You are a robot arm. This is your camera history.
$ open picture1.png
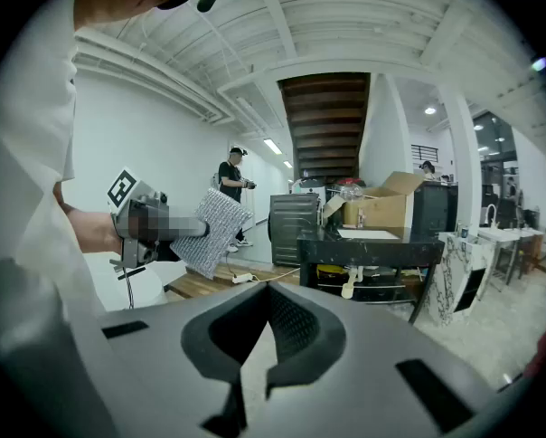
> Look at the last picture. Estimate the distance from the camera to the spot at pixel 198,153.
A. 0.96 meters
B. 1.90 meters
B
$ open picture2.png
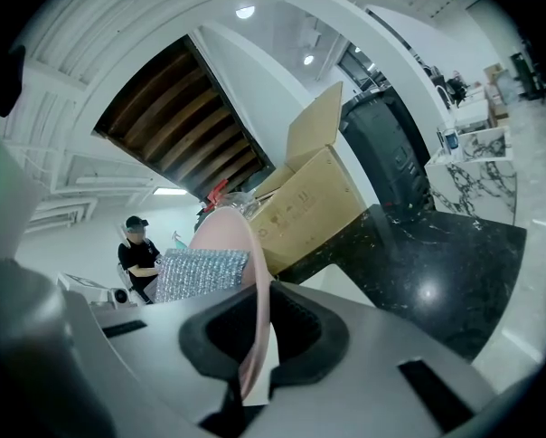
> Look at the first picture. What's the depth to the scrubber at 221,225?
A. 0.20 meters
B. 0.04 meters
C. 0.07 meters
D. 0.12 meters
A
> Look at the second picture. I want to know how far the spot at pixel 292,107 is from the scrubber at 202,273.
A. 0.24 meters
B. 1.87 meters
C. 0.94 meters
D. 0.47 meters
C
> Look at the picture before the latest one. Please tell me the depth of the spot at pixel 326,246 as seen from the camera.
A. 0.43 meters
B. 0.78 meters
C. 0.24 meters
B
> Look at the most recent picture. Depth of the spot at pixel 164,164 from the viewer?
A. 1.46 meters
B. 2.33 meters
A
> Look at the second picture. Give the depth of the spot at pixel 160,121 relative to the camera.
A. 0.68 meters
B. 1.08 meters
B
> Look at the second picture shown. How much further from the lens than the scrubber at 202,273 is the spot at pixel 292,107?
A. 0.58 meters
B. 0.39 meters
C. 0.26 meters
A
